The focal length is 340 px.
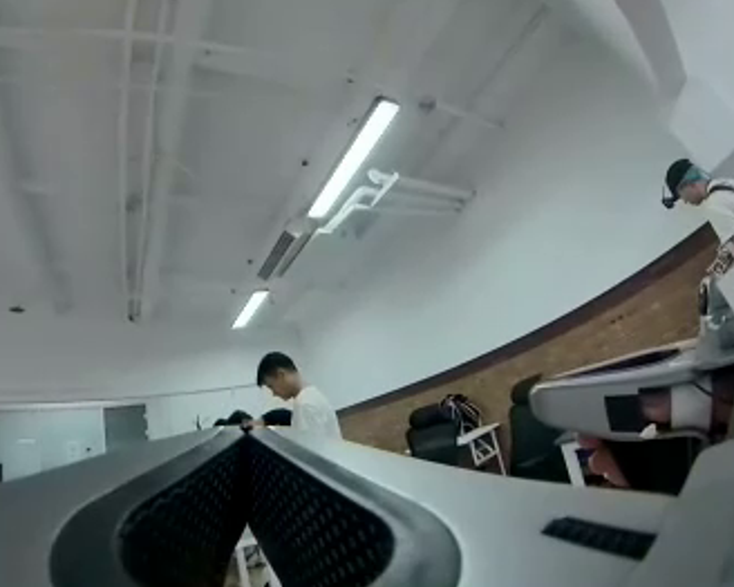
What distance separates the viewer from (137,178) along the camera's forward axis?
2.122m

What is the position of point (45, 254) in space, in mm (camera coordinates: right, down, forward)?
(-3197, -346, 2377)

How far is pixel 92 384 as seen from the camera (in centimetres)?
341.7

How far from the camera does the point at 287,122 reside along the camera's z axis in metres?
2.300

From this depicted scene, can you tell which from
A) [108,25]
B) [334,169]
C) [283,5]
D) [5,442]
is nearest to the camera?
[108,25]

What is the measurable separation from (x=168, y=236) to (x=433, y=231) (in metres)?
2.664

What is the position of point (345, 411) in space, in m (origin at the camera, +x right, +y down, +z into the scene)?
(-0.252, 1.686, 4.848)

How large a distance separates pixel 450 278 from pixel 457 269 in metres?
0.115

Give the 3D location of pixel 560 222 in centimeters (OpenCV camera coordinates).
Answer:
(149.8, -49.8, 257.8)

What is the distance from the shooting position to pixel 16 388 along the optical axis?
270.4 cm

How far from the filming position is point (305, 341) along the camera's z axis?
17.893ft

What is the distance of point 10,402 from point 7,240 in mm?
2320

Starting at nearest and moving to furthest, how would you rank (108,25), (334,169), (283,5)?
(108,25) < (283,5) < (334,169)

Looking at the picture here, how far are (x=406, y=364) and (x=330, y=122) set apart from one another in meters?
2.633

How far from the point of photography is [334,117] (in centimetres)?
243.4

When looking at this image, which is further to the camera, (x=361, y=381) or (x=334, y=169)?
(x=361, y=381)

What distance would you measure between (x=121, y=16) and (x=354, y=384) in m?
4.523

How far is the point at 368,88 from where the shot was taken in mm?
2161

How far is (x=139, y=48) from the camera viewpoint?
1.325 meters

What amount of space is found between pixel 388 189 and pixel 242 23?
4.916 ft

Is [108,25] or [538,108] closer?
[108,25]

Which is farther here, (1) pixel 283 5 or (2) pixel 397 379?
(2) pixel 397 379

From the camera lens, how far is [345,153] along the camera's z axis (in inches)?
83.69
